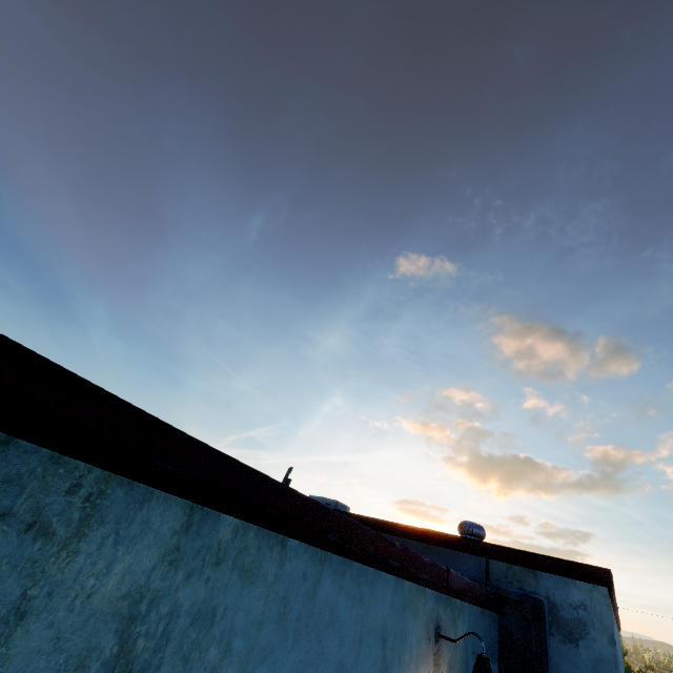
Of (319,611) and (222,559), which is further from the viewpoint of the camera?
(319,611)

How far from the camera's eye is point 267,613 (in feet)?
6.64

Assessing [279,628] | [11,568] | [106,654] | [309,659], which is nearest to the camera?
[11,568]

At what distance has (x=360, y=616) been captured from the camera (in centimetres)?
274

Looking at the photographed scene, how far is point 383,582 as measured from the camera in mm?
3080

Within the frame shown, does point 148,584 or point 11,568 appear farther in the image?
point 148,584

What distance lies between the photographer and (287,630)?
213 cm

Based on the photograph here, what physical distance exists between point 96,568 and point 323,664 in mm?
1874

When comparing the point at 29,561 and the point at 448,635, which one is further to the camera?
the point at 448,635

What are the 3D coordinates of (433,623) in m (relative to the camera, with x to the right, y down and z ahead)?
(1.10, 3.24, 3.81)

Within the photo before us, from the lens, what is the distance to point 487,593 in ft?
17.2

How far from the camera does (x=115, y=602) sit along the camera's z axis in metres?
1.42

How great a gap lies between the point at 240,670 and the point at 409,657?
2.32 m

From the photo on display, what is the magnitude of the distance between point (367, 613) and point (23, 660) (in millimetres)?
2446

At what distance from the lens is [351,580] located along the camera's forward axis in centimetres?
271

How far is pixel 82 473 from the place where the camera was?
4.53 feet

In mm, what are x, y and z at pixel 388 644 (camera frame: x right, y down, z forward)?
(468, 2767, 3027)

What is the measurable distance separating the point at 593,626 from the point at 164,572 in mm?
6936

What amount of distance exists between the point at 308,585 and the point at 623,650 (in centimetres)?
11900

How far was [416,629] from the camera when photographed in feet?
11.4

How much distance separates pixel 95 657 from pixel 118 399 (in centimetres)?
102

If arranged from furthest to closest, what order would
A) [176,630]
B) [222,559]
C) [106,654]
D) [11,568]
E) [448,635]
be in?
[448,635] → [222,559] → [176,630] → [106,654] → [11,568]

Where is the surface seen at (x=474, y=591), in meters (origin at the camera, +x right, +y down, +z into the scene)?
(1.97, 3.63, 4.79)
